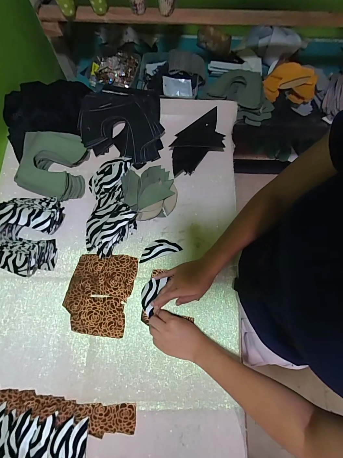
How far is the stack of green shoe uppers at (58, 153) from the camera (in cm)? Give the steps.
Endpoints: (14, 179), (84, 179)
Real size: about 17.5 cm
Apparent size = 84 - 14 = 70 px
Focal length: about 230 px
Distance from the camera = focal length * real size / apparent size = 230 * 17.5 / 70 = 57.5 cm
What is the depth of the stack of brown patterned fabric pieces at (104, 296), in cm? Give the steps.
Endpoints: (112, 255), (94, 336)
Real size: about 18.5 cm
Apparent size = sqrt((112 - 94)^2 + (336 - 255)^2) = 83 px
Distance from the camera = focal length * real size / apparent size = 230 * 18.5 / 83 = 51.3 cm
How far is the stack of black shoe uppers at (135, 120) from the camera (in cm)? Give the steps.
Endpoints: (78, 129), (164, 129)
Real size: about 23.2 cm
Apparent size = 164 - 78 = 86 px
Distance from the camera = focal length * real size / apparent size = 230 * 23.2 / 86 = 62.0 cm
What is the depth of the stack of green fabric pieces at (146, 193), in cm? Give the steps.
Endpoints: (123, 193), (177, 193)
Real size: about 13.4 cm
Apparent size = 177 - 123 = 54 px
Distance from the camera = focal length * real size / apparent size = 230 * 13.4 / 54 = 57.1 cm
